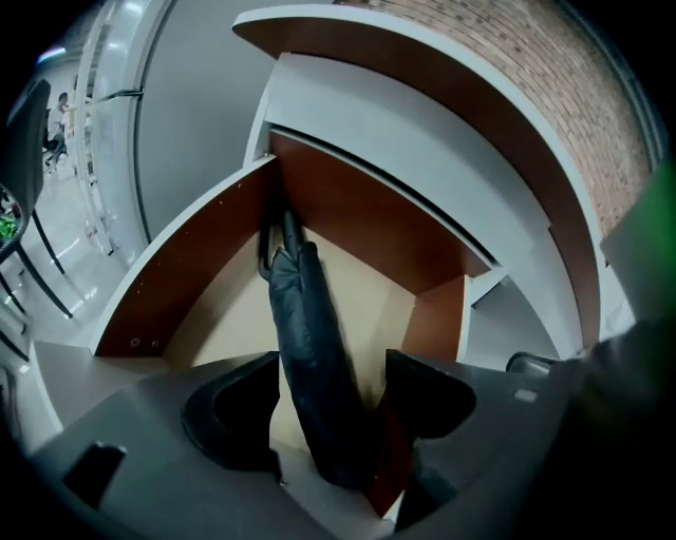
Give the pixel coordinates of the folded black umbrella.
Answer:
(307, 327)

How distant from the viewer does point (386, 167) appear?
12.5 centimetres

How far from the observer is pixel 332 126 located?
0.378ft

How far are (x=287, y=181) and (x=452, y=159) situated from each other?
0.18 meters

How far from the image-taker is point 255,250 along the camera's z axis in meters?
0.21

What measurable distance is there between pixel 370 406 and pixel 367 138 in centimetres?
30.8

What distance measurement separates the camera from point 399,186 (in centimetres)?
13.7

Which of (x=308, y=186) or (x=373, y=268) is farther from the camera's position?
(x=373, y=268)

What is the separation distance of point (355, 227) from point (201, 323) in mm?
234

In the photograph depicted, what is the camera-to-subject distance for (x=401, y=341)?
0.723ft

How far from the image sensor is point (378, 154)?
120mm

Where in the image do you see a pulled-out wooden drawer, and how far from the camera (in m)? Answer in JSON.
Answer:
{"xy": [190, 277], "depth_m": 0.143}

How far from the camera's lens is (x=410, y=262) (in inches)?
7.94

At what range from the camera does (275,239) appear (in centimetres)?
22.7

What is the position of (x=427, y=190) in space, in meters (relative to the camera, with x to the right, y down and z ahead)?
(0.081, -0.074, 0.123)

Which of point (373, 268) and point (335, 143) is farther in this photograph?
point (373, 268)

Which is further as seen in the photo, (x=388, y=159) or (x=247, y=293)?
(x=247, y=293)

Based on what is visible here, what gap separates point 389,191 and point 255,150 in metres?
0.16

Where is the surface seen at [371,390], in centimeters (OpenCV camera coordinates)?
(4.8, 16.2, 18.6)
